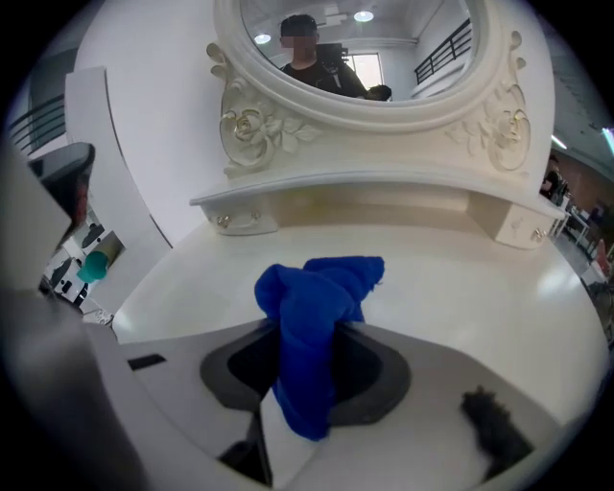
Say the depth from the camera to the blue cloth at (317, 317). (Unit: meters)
0.084 m.

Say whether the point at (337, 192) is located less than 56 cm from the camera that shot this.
Yes.

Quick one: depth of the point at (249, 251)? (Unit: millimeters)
223 mm.

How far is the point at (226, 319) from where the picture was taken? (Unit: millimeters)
137 mm.

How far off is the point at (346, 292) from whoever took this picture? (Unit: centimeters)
9.7 cm.

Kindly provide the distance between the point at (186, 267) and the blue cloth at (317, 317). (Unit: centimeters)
27.3 cm.

